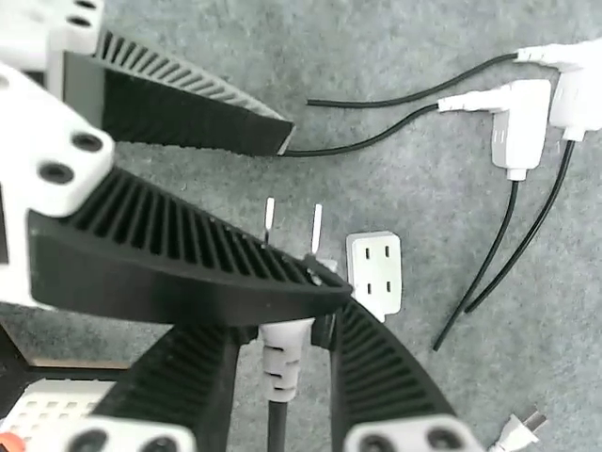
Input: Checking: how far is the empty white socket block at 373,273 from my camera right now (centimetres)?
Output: about 25.6 centimetres
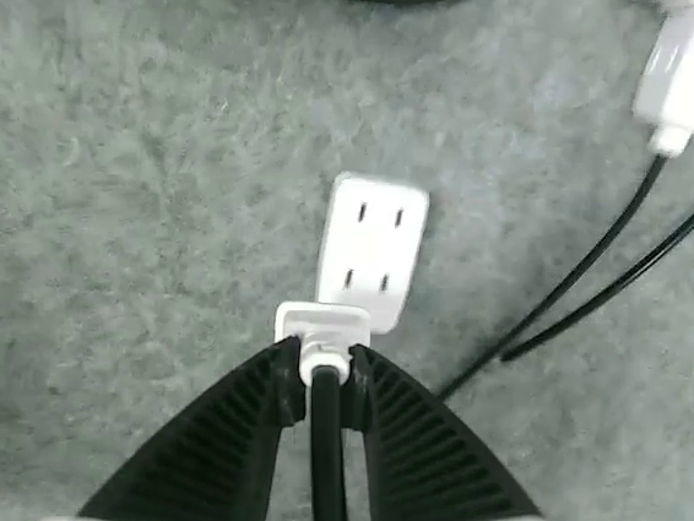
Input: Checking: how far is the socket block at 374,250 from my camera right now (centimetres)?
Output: about 17.8 centimetres
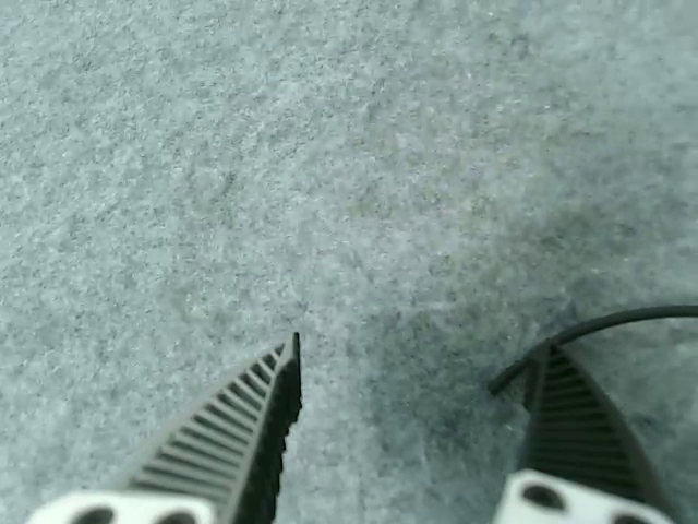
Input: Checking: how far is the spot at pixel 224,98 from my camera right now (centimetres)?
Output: about 21.0 centimetres
